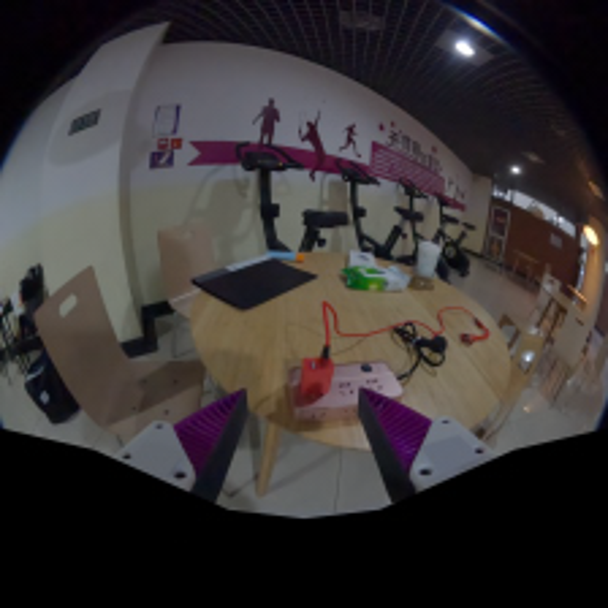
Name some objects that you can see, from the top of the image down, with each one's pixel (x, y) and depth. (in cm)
- black exercise bike: [270, 158], 153.0 cm
- black exercise bike: [354, 175], 212.9 cm
- wooden chair: [185, 251], 127.9 cm
- black exercise bike: [454, 253], 386.5 cm
- black mat: [253, 286], 64.3 cm
- black power cord: [430, 351], 43.7 cm
- red charger: [316, 373], 28.4 cm
- pink power strip: [346, 381], 32.0 cm

